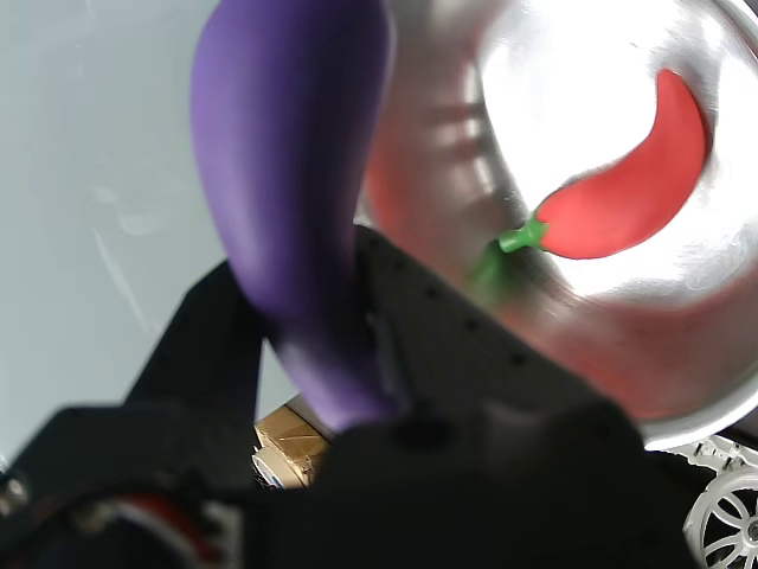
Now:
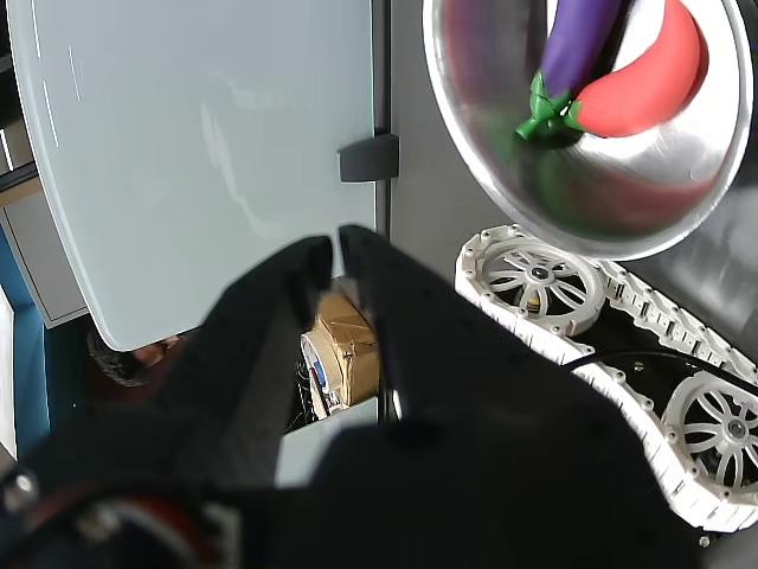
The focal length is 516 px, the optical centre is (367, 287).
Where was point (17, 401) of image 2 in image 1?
out of view
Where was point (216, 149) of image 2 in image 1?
[112, 316]
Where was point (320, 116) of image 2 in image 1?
[217, 248]
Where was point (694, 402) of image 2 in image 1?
[711, 517]
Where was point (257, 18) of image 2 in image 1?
[120, 151]
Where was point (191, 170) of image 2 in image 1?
[91, 345]
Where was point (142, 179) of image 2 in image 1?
[44, 367]
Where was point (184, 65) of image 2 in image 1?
[51, 230]
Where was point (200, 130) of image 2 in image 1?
[89, 300]
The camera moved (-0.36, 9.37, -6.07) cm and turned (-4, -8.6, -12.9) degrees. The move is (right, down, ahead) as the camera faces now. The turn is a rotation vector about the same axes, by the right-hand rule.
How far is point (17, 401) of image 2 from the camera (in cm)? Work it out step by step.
Same point in image 1: out of view, so can't triangulate
Depth by eye ≈ 330.6 cm
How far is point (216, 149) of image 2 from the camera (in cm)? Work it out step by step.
Same point in image 1: (112, 316)
Lens distortion: too large to triangulate
Depth by eye ≈ 48.9 cm
